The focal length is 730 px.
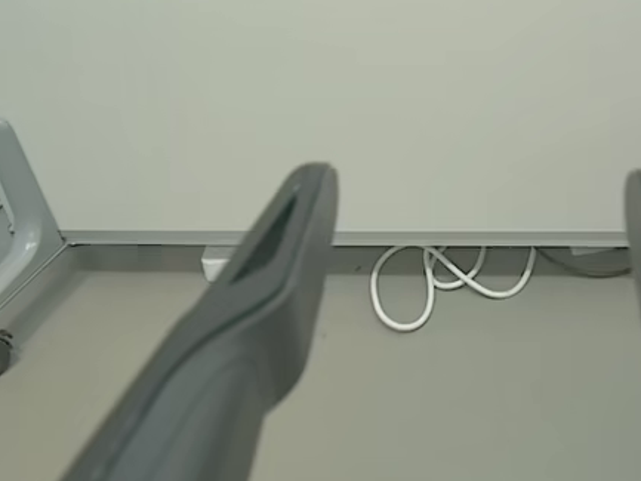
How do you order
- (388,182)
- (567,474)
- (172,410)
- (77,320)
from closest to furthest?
(172,410) → (567,474) → (388,182) → (77,320)

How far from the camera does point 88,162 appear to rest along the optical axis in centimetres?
94.3

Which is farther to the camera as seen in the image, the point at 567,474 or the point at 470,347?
the point at 470,347

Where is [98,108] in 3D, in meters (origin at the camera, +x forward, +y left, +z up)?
(0.888, 0.248, 0.153)

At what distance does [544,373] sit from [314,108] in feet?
1.214

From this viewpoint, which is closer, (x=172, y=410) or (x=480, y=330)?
(x=172, y=410)

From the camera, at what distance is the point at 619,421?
671 mm

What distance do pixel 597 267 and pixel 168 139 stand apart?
52.4 centimetres

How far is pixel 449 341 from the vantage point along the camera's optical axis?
0.812m

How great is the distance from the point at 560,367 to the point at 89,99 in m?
0.601

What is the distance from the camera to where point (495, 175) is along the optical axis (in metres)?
0.771

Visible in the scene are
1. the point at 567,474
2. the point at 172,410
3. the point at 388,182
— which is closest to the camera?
the point at 172,410

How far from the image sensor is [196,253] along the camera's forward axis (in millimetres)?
1066

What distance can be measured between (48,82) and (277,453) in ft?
1.597

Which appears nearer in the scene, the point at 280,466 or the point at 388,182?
the point at 280,466

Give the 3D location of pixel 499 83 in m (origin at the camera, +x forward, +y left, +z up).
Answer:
(0.705, -0.176, 0.157)

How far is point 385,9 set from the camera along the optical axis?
2.290 feet

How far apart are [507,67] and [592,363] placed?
32.0cm

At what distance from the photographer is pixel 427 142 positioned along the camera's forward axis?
0.775m

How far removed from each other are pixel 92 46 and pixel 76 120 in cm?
10.7

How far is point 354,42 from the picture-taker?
730 millimetres

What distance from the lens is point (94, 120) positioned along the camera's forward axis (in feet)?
2.957

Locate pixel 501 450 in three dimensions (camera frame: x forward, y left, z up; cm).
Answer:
(68.1, -16.6, -19.6)
